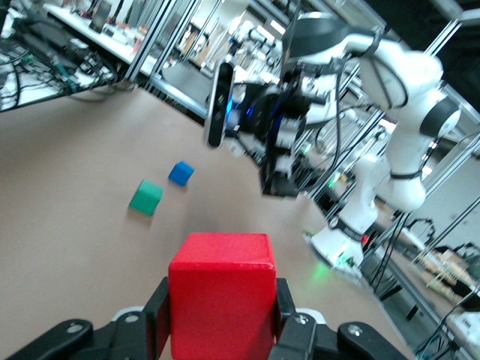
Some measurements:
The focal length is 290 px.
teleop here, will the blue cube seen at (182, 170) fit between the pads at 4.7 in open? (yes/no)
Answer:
yes
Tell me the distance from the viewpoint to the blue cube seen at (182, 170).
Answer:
85 cm
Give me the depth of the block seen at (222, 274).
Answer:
13 cm
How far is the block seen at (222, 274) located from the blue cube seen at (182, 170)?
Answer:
74 cm
